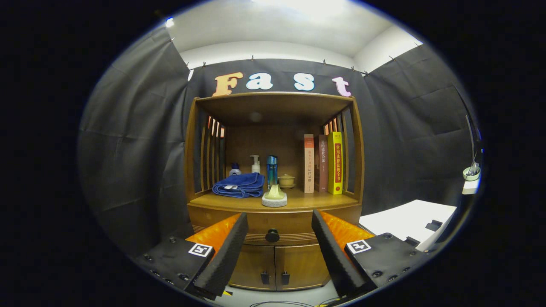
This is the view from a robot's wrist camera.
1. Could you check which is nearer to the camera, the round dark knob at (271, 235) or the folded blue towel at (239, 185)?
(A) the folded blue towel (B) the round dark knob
(B)
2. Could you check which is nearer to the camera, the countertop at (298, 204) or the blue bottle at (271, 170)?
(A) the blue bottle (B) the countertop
(B)
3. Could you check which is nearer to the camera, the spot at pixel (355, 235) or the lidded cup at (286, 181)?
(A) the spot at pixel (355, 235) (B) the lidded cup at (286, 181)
(A)
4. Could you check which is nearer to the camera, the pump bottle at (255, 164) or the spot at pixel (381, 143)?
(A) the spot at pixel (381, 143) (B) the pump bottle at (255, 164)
(B)
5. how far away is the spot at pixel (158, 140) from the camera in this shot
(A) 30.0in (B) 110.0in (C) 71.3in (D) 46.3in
(A)
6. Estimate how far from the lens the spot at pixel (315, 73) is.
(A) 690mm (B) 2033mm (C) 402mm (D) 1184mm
(D)
